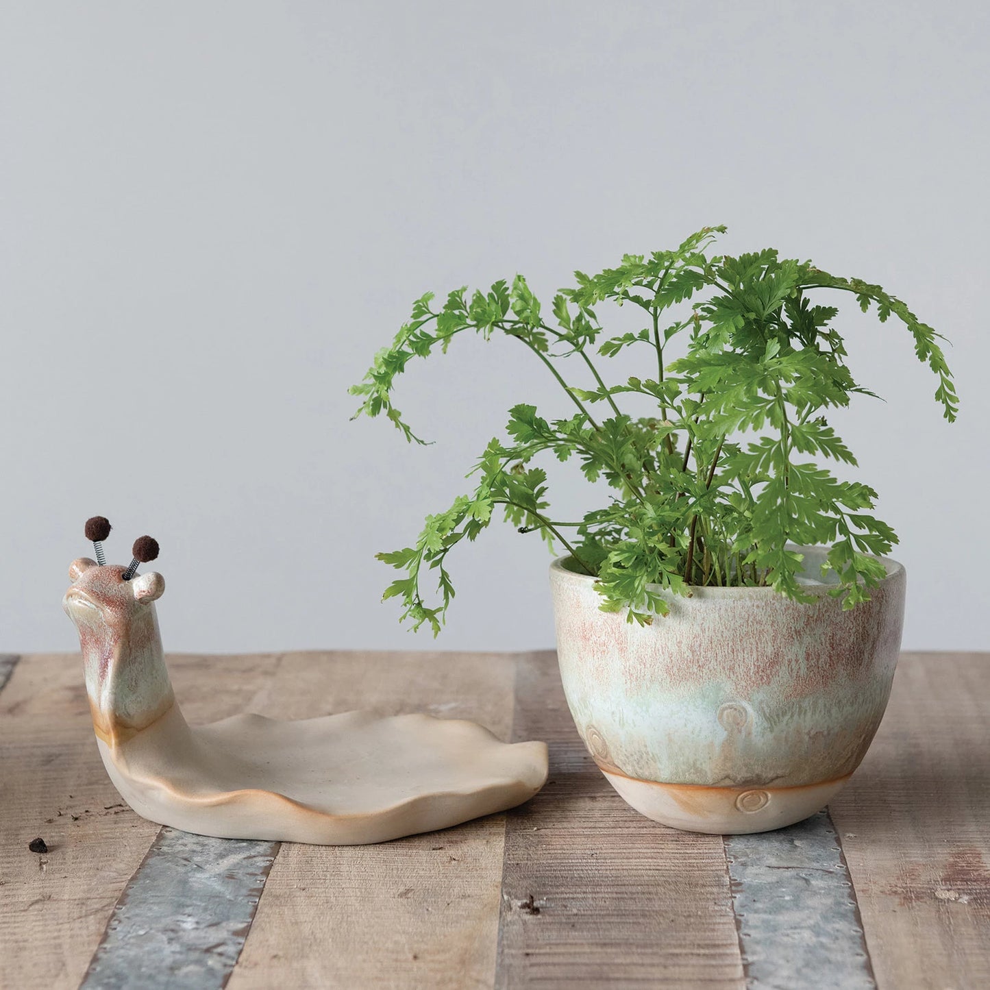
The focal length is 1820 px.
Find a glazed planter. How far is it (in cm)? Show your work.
Location: (729, 696)
Edge pixels: (568, 702), (889, 690)
Span in pixels = sqrt((889 - 568)^2 + (702 - 690)^2) = 321 px
Actual span ≈ 11.8 cm
Distance = focal length * actual span / span in pixels = 1820 * 11.8 / 321 = 66.9 cm
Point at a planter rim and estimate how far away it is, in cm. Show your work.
Location: (734, 591)
Edge pixels: (553, 579), (904, 571)
Span in pixels = sqrt((904 - 553)^2 + (579 - 571)^2) = 351 px
Actual span ≈ 13.0 cm
Distance = focal length * actual span / span in pixels = 1820 * 13.0 / 351 = 67.4 cm
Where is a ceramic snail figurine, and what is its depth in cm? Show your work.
Location: (264, 751)
Edge pixels: (86, 675), (514, 806)
Span in pixels = sqrt((514 - 86)^2 + (806 - 675)^2) = 448 px
Actual span ≈ 17.5 cm
Distance = focal length * actual span / span in pixels = 1820 * 17.5 / 448 = 71.1 cm
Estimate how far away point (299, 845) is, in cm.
69.3
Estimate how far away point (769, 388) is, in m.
0.617
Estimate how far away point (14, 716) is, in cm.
84.3
